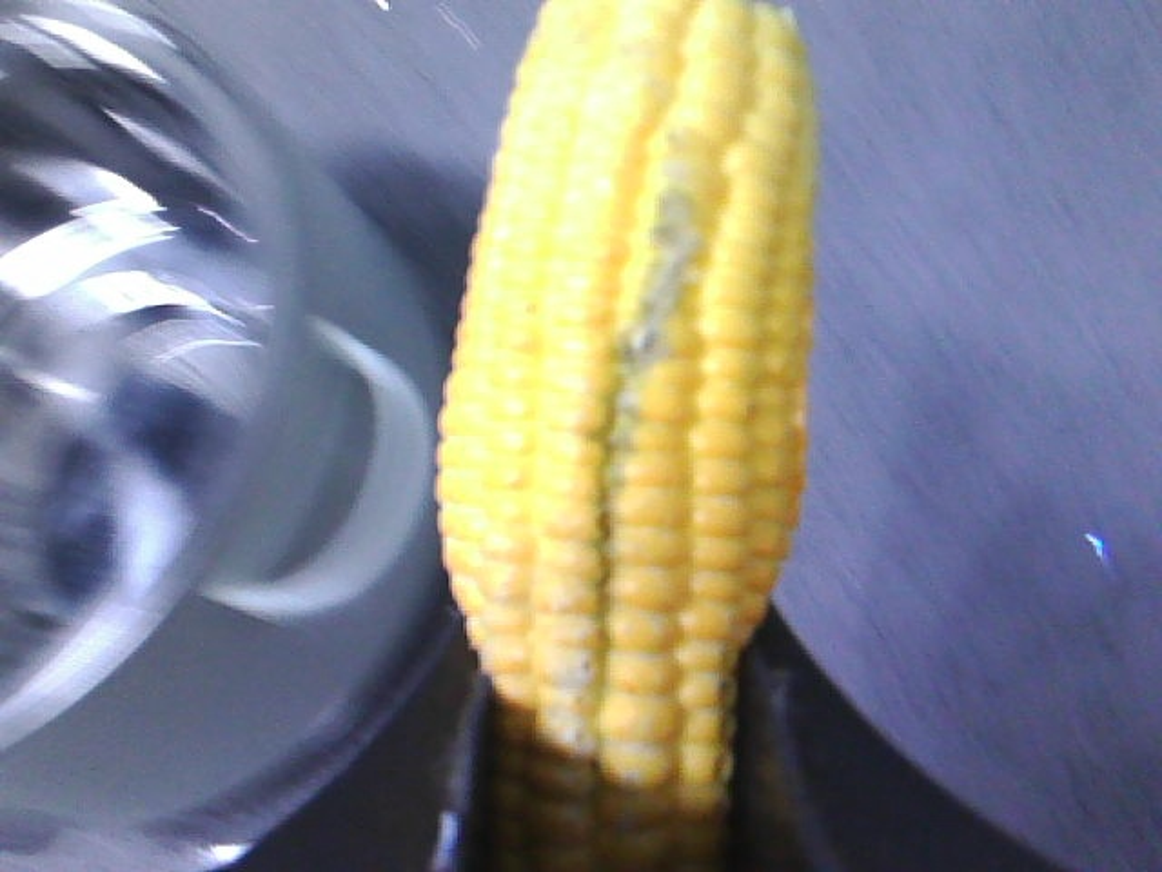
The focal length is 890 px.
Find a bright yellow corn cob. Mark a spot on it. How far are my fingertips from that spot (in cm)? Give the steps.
Where the fingertips would meet: at (593, 658), depth: about 11.7 cm
Bright yellow corn cob: at (623, 445), depth: about 7.9 cm
Forward = object depth - fingertip depth = 7.9 - 11.7 = -3.8 cm
Right of the fingertips: about 0.2 cm
Down from the fingertips: about -2.9 cm
Straight-line distance = sqrt(forward^2 + right^2 + down^2) = sqrt((-3.8)^2 + 0.2^2 + (-2.9)^2) = 4.8 cm
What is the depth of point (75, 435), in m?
0.34
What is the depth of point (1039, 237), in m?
0.34
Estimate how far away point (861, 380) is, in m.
0.33
